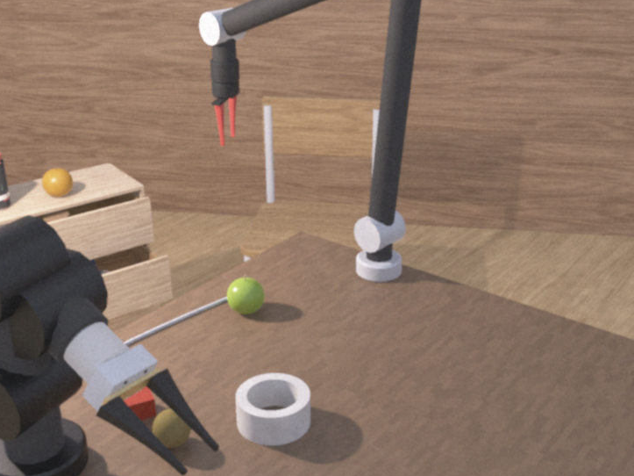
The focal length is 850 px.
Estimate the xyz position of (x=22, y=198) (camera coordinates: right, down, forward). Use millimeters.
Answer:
(-822, -111, 2372)

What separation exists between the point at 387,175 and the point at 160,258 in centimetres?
102.7

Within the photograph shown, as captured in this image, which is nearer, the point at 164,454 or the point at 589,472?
the point at 164,454

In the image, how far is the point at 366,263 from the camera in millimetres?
1627

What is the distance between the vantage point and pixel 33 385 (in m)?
1.063

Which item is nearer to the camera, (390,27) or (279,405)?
(279,405)

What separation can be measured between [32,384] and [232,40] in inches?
37.39

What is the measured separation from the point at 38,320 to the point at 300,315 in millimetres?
608

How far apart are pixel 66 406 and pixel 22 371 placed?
0.808ft

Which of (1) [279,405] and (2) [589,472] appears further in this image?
(1) [279,405]

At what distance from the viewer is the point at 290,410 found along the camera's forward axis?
1.195 meters

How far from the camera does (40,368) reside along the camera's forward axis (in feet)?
3.520

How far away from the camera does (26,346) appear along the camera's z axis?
3.360 ft

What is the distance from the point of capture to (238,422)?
48.38 inches

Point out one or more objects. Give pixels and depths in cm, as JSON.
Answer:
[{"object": "ball", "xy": [170, 429], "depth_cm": 116.9}]

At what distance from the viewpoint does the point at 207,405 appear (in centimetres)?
128.6

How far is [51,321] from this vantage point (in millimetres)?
1006

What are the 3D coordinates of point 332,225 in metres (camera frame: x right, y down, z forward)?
(0.054, -0.043, 2.904)
